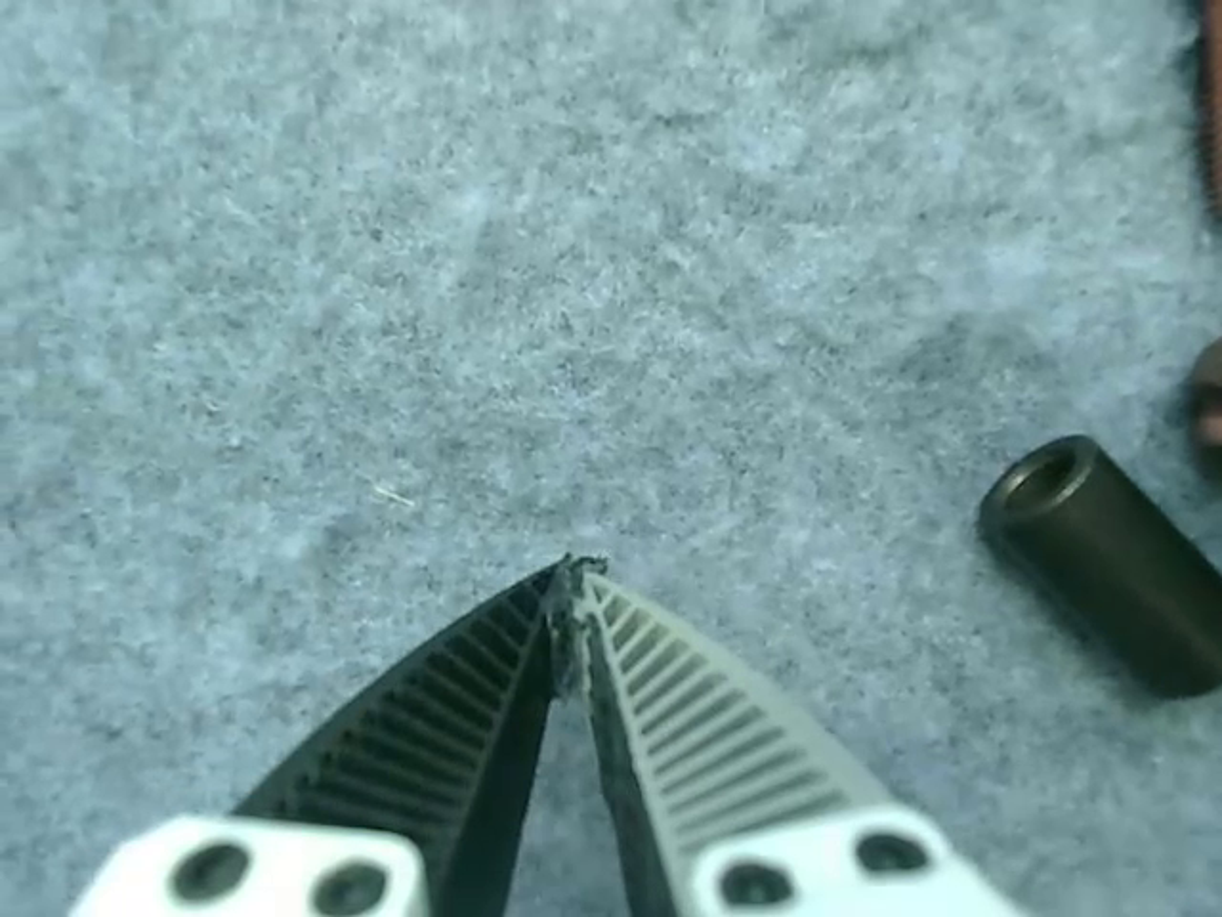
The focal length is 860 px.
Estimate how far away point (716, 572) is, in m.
0.130
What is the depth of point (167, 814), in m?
0.146
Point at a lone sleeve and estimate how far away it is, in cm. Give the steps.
Location: (1108, 564)
Edge pixels: (1071, 620), (1170, 521)
Span in pixels = √((1170 − 1071)² + (620 − 521)²) = 140 px
Physical span ≈ 1.8 cm
Depth = focal length × physical span ÷ span in pixels = 860 × 1.8 ÷ 140 = 11.1 cm
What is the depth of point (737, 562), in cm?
12.9
